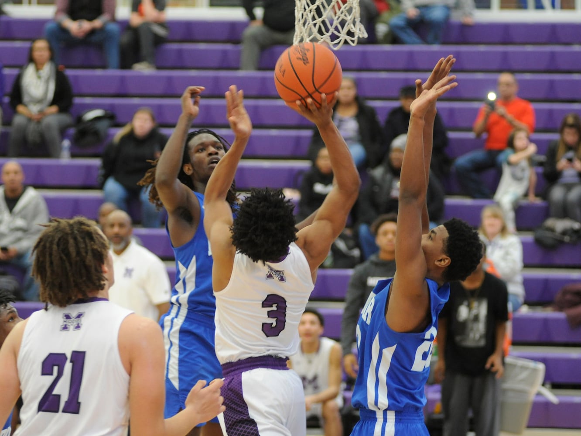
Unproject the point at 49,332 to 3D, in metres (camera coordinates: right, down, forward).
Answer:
(-0.77, 0.37, 5.15)

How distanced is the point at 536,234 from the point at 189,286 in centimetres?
945

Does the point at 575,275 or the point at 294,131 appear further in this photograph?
the point at 294,131

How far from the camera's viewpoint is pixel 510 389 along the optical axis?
12.5 m

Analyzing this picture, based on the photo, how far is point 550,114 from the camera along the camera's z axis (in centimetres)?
1955

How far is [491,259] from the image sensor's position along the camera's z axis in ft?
47.8

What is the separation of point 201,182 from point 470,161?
1014 cm

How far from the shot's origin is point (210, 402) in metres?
5.41

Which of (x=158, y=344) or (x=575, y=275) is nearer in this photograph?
(x=158, y=344)

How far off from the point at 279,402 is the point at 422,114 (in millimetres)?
1252

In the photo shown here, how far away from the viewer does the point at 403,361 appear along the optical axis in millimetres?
6469

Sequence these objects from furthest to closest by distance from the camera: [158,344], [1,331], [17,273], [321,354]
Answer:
[17,273] > [321,354] > [1,331] > [158,344]

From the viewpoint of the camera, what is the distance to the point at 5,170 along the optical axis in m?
15.7

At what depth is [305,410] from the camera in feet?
21.9

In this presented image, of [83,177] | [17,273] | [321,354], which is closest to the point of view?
[321,354]

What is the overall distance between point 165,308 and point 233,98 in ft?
19.1

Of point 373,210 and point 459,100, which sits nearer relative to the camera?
point 373,210

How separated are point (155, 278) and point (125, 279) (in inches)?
9.0

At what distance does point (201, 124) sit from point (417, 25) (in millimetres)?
3991

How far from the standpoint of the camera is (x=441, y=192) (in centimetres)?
1566

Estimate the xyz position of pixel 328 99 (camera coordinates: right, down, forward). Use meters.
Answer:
(0.17, -0.53, 7.28)

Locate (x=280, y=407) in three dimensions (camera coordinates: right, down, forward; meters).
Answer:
(-0.04, 0.74, 6.31)

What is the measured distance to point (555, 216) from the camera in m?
16.8
